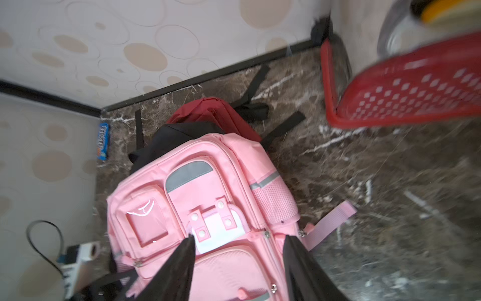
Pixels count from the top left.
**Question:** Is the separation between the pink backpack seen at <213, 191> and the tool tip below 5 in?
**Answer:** No

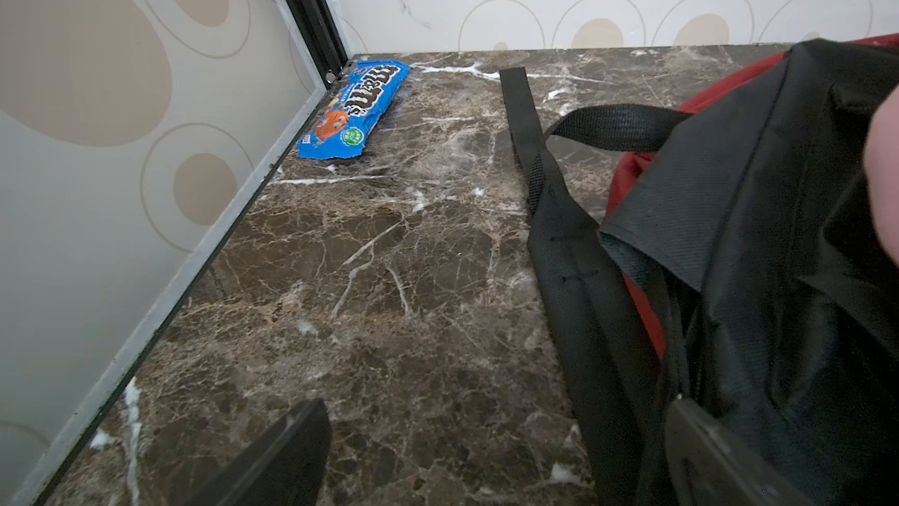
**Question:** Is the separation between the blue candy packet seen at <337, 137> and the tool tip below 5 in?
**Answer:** No

